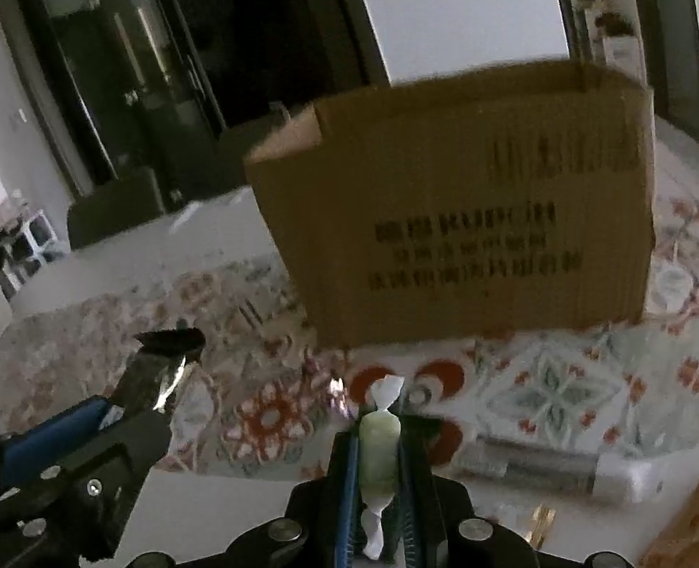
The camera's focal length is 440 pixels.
**Question:** I need the actual distance from the spot at 579,144 to the green candy near 380,453, not the on-screen one. Report lengths in m. Use a full sentence.
**Answer:** The estimated distance from the green candy near 380,453 to the spot at 579,144 is 0.176 m.

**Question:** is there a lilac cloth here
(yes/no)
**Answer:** no

